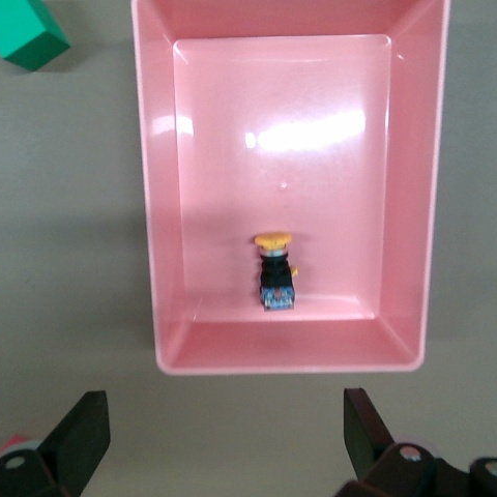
Operator: Which way, and how far, should the hand shift sideways to be centered on the button?
Robot: Right 3.6 cm
Operator: Robot, how far forward along the approach axis is the button from your fingertips?
Robot: Approx. 25.3 cm
Operator: Estimate the distance between the fingertips and the tray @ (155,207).
Robot: Approx. 22.3 cm
Operator: find the forward offset of the green cube from the fingertips along the tool axis
Robot: Approx. 21.4 cm
Operator: How should I move — left/right, up/down — so the gripper aims at the green cube?
Robot: Left 19.2 cm, up 22.9 cm
